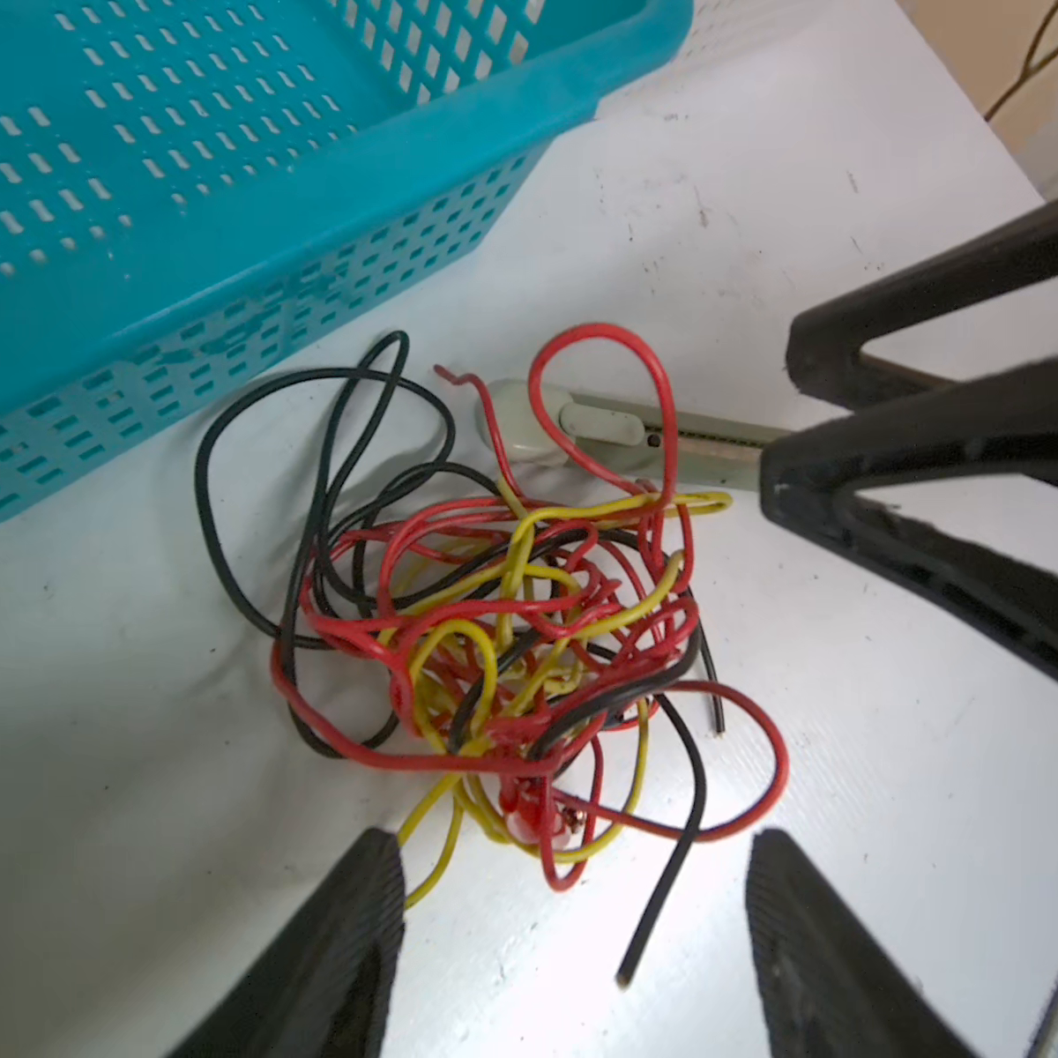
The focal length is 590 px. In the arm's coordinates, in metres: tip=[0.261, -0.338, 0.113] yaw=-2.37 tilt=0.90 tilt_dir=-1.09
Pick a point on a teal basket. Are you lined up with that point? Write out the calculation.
Teal basket: at (191, 302)
Where the gripper would land if lowered vertically: (484, 836)
Offset right in the image ≈ -0.068 m
Offset up in the image ≈ 0.079 m
Image right, in the arm's axes = (cos(yaw), sin(yaw)) = (cos(-2.37), sin(-2.37)) = (-0.717, -0.697)
Image up, in the arm's axes = (-sin(yaw), cos(yaw)) = (0.697, -0.717)
Move = offset right * image right + offset up * image up = -0.068 * (-0.717, -0.697) + 0.079 * (0.697, -0.717) = (0.104, -0.009) m
Goal = tip + move = (0.261, -0.338) + (0.104, -0.009) = (0.365, -0.347) m
Length of the move = sqrt(0.104^2 + (-0.009)^2) = 0.104 m
Lined up (within 0.02 m)? 0.104 >= 0.02, so no
